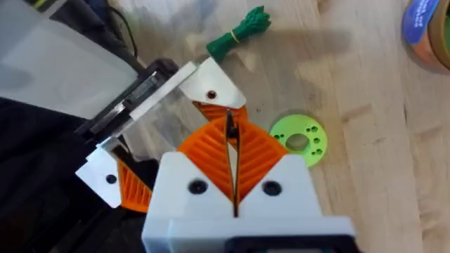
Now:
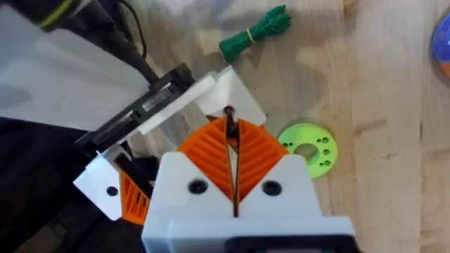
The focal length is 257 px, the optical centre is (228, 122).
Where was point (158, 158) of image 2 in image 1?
[158, 160]
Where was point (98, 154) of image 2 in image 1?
[97, 145]
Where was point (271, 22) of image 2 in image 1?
[252, 21]
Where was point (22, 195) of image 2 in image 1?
[31, 219]
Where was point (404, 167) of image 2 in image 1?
[394, 151]
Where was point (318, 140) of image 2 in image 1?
[307, 130]
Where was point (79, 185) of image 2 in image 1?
[80, 175]
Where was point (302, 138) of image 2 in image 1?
[292, 128]
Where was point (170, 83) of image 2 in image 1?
[156, 72]
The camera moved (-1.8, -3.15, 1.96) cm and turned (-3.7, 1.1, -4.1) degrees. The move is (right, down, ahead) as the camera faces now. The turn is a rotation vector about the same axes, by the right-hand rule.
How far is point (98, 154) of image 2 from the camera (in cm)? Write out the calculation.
Match in image 1: (97, 145)
Lens distortion: small
Without the rotation = (97, 145) rotated by (3.7, -1.1, 4.1) degrees = (90, 119)
Parallax in y = 119 - 154 = -35 px
Pixels from centre = 119 - 122 = -3 px
Depth = (focal length * move down - pixels from centre * move ahead) / parallax = (257 * (-3.15) - (-3) * 1.96) / (-35) = (-809.55 - (-5.88)) / (-35) = -803.67 / (-35) = 23.0 cm
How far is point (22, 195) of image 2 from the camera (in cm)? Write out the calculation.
Match in image 1: (31, 219)
Lens distortion: small
Without the rotation = (31, 219) rotated by (3.7, -1.1, 4.1) degrees = (21, 188)
Parallax in y = 188 - 195 = -7 px, too small to triangulate
Depth by eye: about 145.9 cm
